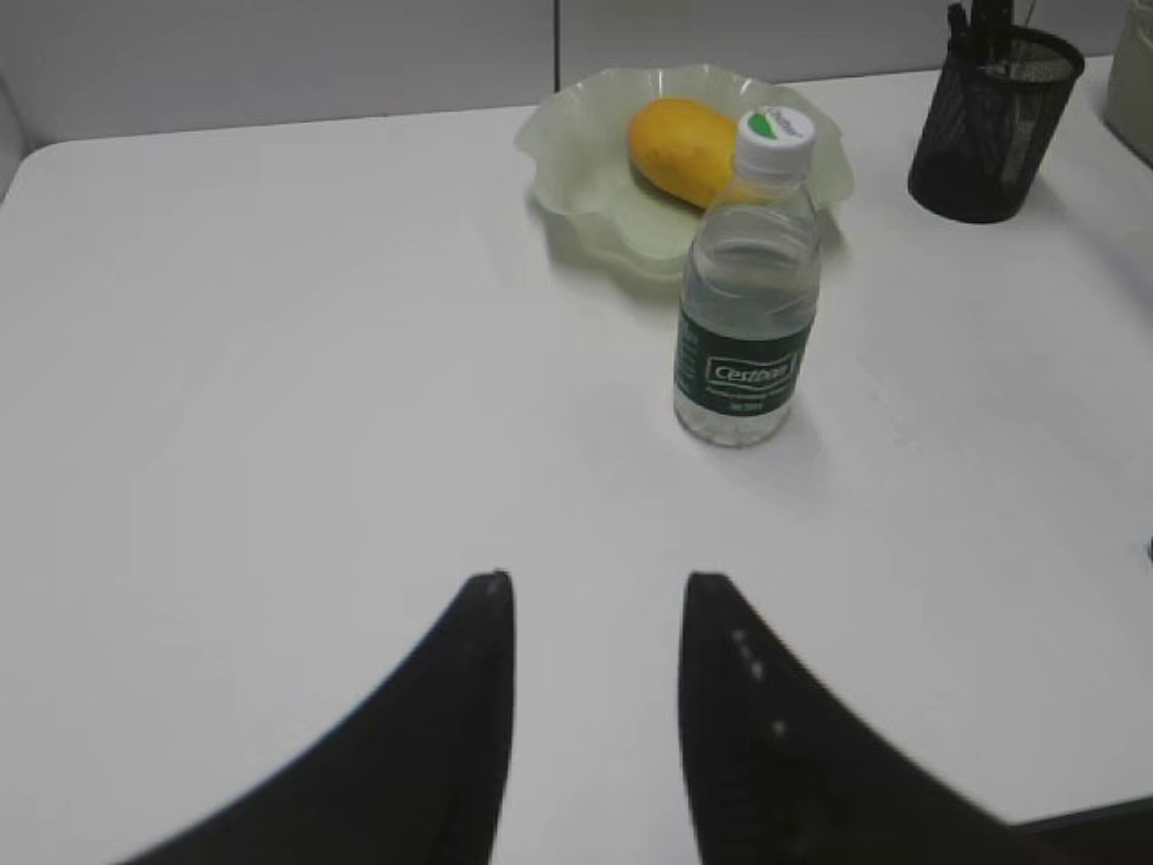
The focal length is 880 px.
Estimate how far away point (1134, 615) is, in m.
0.391
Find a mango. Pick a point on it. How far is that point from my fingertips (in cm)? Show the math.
Where the fingertips would meet: pixel (593, 633), depth ≈ 12.0 cm
Mango: pixel (680, 152), depth ≈ 56.5 cm
Ahead = object depth - fingertip depth = 56.5 - 12.0 = 44.5 cm
Right of the fingertips ≈ 6.3 cm
Down from the fingertips ≈ -18.9 cm
Distance = √(ahead² + right² + down²) = √(44.5² + 6.3² + (-18.9)²) = 48.8 cm
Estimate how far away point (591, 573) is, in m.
0.402
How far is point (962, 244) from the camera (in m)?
0.572
